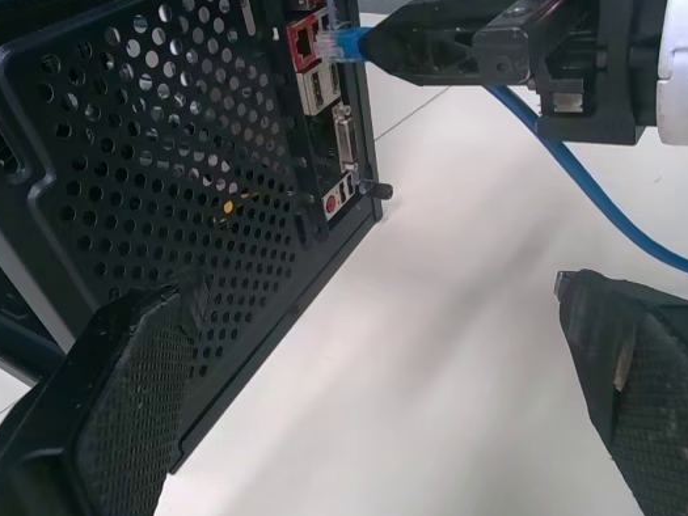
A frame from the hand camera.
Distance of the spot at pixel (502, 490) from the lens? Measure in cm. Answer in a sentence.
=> It's roughly 18.4 cm from the lens.
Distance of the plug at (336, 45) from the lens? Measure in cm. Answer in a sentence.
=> It's roughly 20.8 cm from the lens.
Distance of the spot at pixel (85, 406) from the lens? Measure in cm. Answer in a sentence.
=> It's roughly 6.1 cm from the lens.
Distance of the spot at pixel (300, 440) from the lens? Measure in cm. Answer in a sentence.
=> It's roughly 21.1 cm from the lens.
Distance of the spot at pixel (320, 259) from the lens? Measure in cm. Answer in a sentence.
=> It's roughly 27.1 cm from the lens.
